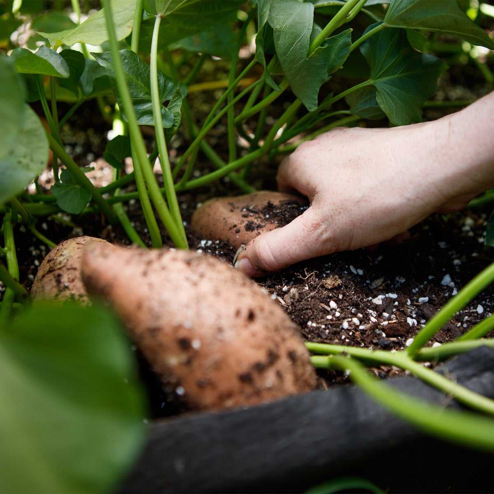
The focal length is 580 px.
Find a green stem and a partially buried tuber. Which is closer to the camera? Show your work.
Green stem: pixel (162, 138), depth ≈ 39.4 cm
Partially buried tuber: pixel (201, 325), depth ≈ 32.2 cm
Compare the depths: 32.2 < 39.4
Answer: partially buried tuber
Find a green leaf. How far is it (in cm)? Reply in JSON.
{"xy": [400, 74], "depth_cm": 45.5}
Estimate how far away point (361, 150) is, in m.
0.432
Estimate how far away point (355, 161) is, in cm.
43.0
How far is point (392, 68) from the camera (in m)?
0.452
